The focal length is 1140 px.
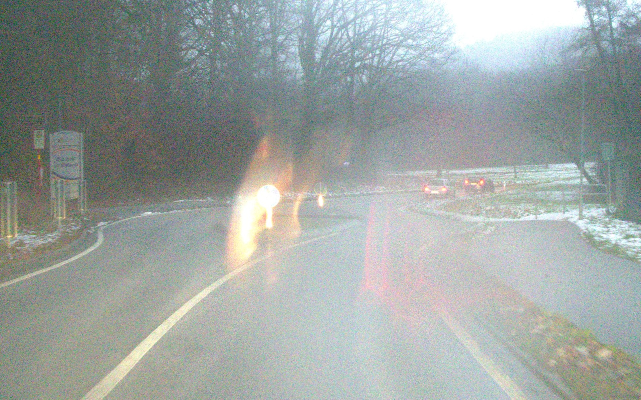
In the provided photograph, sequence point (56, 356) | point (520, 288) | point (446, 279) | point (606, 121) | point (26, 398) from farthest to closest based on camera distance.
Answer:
point (606, 121) > point (446, 279) > point (520, 288) > point (56, 356) > point (26, 398)

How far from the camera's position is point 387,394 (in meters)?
8.32

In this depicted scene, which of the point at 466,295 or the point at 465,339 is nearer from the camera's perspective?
the point at 465,339

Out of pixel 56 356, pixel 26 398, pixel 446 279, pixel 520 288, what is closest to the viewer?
pixel 26 398

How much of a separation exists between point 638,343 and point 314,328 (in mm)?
3273

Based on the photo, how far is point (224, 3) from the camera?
34162mm

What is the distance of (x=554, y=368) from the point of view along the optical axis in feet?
29.2

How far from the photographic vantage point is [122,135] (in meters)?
58.8

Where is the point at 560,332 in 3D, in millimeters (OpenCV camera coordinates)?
(2179, 1224, 10292)

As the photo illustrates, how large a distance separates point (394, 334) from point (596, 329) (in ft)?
7.12

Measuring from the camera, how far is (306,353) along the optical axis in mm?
10309

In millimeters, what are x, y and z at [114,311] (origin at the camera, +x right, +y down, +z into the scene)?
(-2368, 1336, 13270)

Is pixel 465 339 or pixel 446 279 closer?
pixel 465 339

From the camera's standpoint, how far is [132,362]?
946 cm

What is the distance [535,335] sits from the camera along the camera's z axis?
34.3 ft

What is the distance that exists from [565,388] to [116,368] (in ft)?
11.6

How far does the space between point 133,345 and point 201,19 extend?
30599mm

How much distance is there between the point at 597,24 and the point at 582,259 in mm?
41585

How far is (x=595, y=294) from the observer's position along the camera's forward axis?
1406 centimetres

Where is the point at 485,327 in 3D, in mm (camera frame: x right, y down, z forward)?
(1753, 1375, 12014)

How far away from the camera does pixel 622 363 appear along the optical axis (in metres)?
8.66

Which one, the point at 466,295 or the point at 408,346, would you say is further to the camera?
the point at 466,295

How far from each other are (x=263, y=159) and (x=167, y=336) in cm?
1923
